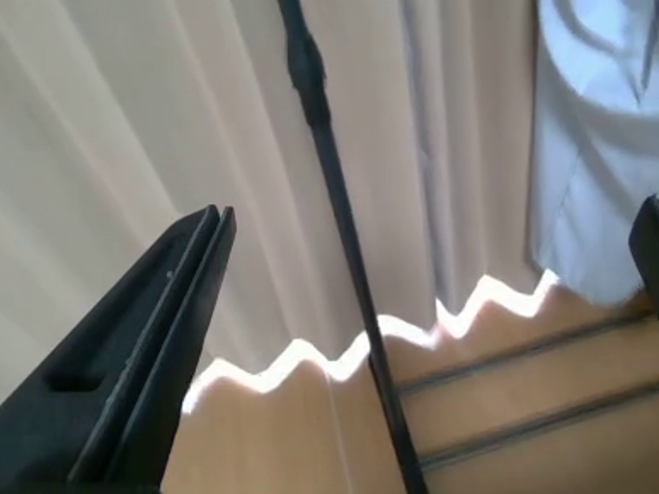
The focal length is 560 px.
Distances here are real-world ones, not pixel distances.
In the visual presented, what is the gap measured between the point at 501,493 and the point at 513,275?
0.465 meters

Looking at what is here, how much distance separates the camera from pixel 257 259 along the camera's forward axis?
107.7 centimetres

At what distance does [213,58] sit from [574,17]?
0.466 m

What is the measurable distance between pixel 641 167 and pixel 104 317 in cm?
70.6

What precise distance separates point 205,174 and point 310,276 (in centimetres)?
28.9

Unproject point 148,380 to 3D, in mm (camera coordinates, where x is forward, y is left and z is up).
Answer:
(130, 40, -30)

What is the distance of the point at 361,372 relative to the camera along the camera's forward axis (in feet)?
4.105

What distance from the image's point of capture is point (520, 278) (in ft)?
4.059

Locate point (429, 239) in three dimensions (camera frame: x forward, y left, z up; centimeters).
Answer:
(106.4, -19.5, 1.5)

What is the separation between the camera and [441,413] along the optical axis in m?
1.129

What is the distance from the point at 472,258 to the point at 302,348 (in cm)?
44.3

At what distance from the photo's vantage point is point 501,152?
0.984 m

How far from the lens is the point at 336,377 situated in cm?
126.0

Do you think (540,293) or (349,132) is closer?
(349,132)

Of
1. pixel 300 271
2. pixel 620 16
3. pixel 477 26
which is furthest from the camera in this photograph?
pixel 300 271

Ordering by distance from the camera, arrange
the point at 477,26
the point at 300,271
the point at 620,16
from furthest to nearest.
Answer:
the point at 300,271
the point at 477,26
the point at 620,16

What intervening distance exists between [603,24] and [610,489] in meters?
0.803

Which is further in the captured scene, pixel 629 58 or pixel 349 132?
pixel 349 132

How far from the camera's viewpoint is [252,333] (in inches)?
47.39

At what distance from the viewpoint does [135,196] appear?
0.912 meters

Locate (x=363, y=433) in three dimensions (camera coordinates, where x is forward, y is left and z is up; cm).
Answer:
(116.1, -7.3, -38.8)

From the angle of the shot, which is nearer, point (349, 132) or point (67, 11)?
point (67, 11)

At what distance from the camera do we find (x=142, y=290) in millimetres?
148
